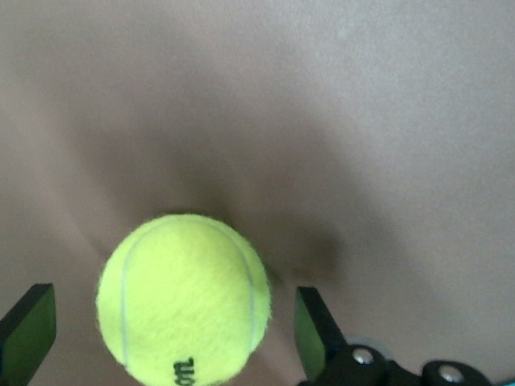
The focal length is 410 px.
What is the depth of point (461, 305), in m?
0.171
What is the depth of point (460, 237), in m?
0.166
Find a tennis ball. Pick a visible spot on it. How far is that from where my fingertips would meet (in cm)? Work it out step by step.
Where the fingertips would meet: pixel (179, 296), depth ~ 16.4 cm
Tennis ball: pixel (184, 296), depth ~ 13.9 cm
Forward = object depth - fingertip depth = 13.9 - 16.4 = -2.5 cm
Right of the fingertips ~ 0.3 cm
Down from the fingertips ~ -0.9 cm
Total distance = sqrt(forward**2 + right**2 + down**2) = sqrt((-2.5)**2 + 0.3**2 + (-0.9)**2) = 2.7 cm
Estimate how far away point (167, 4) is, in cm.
17.1
